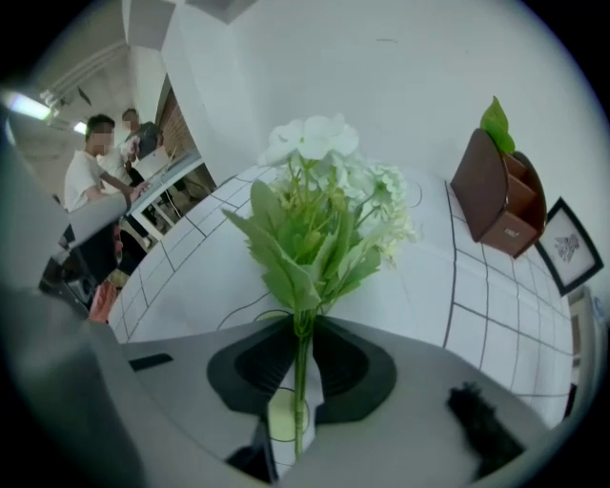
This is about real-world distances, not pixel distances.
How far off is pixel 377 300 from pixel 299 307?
0.07 metres

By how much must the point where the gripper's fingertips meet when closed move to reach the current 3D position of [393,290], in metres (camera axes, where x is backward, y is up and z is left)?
(-0.007, 0.012, -0.083)

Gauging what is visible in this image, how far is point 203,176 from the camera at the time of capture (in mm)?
1552

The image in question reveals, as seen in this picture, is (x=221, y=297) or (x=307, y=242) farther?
(x=221, y=297)

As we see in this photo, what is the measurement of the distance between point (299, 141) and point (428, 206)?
0.20 m

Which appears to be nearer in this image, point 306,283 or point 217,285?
point 306,283

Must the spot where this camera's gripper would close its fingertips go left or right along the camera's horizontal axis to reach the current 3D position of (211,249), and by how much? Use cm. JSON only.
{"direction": "left", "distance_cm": 12.1}

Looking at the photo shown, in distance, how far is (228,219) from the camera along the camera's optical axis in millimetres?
200

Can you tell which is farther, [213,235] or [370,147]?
[370,147]

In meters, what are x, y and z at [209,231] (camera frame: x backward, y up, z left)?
(-0.192, 0.020, 0.149)

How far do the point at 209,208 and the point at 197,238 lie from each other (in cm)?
7.3

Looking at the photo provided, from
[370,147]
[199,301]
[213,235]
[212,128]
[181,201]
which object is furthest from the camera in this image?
[181,201]

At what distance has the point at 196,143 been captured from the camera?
602 millimetres

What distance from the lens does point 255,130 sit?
20.99 inches

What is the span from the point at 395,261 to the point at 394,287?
0.03 metres

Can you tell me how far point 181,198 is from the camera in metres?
1.77

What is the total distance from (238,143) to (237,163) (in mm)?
90

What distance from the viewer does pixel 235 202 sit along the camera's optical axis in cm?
22.5

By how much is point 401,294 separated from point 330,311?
0.07 m

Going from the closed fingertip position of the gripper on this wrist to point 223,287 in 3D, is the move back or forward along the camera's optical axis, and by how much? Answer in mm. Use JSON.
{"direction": "forward", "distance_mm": 30}

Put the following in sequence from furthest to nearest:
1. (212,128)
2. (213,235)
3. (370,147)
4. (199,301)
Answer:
1. (212,128)
2. (370,147)
3. (213,235)
4. (199,301)

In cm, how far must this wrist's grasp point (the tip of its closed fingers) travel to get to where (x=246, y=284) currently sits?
6.3

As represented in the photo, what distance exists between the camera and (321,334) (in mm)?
85

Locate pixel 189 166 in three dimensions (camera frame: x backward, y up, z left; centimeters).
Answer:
(-72.9, 52.2, 79.3)

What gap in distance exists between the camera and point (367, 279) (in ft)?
0.40

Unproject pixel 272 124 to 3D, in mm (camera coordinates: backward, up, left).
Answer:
(-474, 485, 145)

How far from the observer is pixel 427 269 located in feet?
0.39
